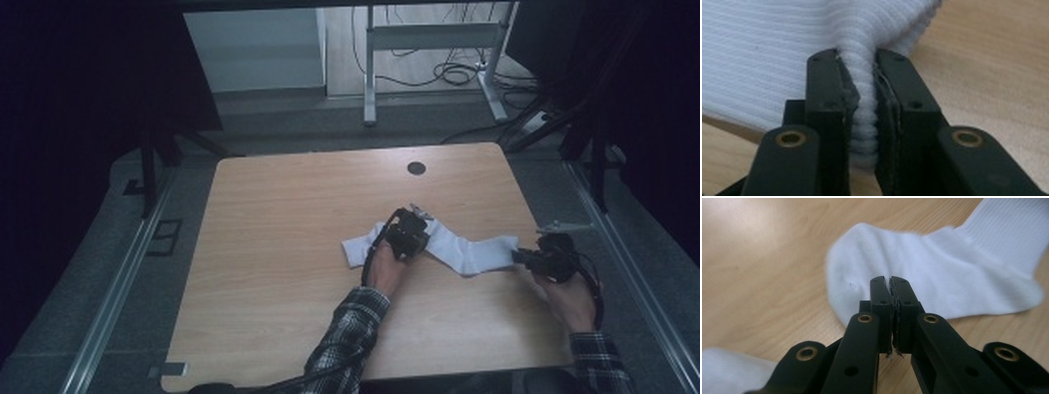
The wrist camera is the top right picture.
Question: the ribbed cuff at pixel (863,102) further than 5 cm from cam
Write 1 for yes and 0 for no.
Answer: 1

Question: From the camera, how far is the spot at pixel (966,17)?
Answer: around 15.4 cm

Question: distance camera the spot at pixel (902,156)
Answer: around 8.0 cm

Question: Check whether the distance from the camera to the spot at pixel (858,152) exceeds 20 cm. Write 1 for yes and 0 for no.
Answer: 0

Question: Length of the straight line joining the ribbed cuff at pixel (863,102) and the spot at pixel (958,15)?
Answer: around 8.1 cm

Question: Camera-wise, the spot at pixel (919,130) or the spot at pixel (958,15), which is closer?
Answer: the spot at pixel (919,130)

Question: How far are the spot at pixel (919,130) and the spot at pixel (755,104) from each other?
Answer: around 6.3 cm

